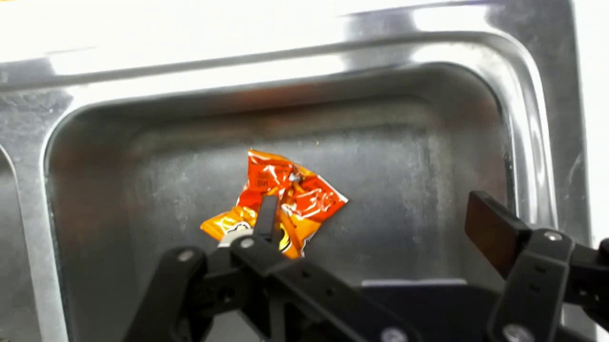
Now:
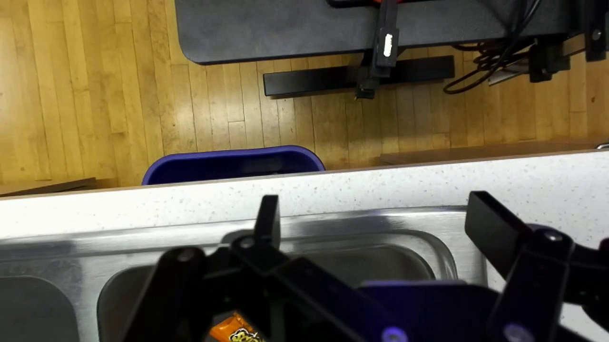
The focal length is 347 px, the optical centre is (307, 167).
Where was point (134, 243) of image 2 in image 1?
[89, 67]
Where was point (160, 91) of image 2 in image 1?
hidden
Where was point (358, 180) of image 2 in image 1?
out of view
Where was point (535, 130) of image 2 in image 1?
hidden
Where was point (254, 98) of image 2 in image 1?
hidden
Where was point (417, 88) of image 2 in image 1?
hidden
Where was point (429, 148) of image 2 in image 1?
hidden
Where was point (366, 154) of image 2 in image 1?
hidden
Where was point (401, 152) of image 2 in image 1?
hidden
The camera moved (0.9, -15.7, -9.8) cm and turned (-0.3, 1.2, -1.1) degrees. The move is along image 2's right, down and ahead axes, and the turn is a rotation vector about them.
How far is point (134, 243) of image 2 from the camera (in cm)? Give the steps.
Match in image 1: (89, 67)
Lens distortion: small
Corrected for the turn = (89, 67) rotated by (0.3, -1.2, 1.1) degrees = (80, 59)
Parallax in y = 59 − 243 = -184 px
Pixels from centre = 59 − 167 = -108 px
Depth = (focal length × move down − pixels from centre × move ahead) / parallax = (347 × (-15.7) − (-108) × (-9.8)) / (-184) = (-5447.9 − 1058.4) / (-184) = -6506.3 / (-184) = 35.4 cm
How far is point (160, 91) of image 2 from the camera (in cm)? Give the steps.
Match in image 1: hidden, so can't triangulate
Depth ≈ 121.9 cm
